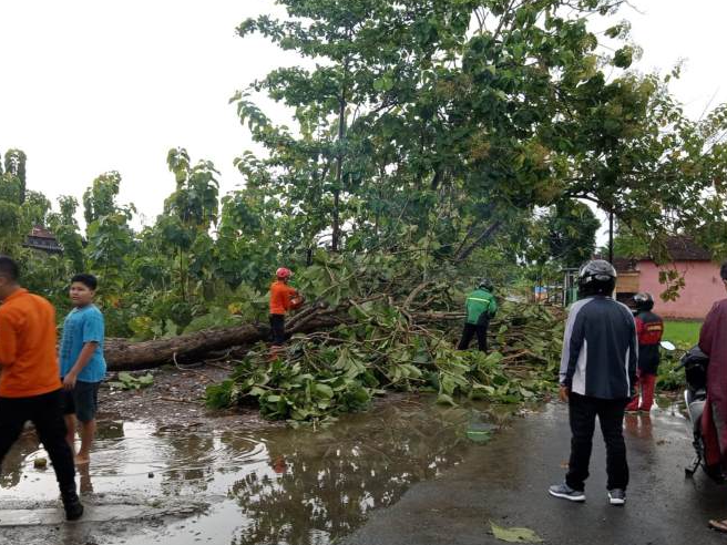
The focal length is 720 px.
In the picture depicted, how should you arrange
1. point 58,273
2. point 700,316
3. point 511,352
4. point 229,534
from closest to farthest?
point 229,534
point 511,352
point 58,273
point 700,316

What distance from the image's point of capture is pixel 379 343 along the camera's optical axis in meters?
11.5

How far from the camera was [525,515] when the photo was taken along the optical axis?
4980 millimetres

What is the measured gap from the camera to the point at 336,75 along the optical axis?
1557cm

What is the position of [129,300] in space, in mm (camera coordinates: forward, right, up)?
(17112, -5578, -672)

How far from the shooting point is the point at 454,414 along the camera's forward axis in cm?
887

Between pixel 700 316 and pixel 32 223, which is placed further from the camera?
pixel 700 316

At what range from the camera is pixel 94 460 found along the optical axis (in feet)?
21.3

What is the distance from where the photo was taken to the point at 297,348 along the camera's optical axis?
35.6ft

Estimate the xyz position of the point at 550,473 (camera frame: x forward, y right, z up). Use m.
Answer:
(6.16, 1.60, -1.72)

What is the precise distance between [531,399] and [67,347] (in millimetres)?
6480

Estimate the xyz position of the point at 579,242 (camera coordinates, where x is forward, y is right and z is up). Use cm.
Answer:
(1797, 540, 76)

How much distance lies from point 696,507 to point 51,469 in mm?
5130

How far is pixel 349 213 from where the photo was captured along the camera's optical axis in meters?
16.6

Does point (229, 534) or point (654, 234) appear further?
point (654, 234)

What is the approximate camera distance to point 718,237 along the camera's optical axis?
16489 millimetres

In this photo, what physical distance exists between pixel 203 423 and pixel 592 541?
4.91 metres

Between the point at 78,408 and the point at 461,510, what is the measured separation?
131 inches

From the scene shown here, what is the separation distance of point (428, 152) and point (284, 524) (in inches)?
434

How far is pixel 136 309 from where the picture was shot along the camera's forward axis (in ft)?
52.0

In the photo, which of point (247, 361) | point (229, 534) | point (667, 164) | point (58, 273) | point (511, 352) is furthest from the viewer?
point (58, 273)

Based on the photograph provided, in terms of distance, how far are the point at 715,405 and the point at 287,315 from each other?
877 cm

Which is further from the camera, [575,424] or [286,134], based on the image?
[286,134]
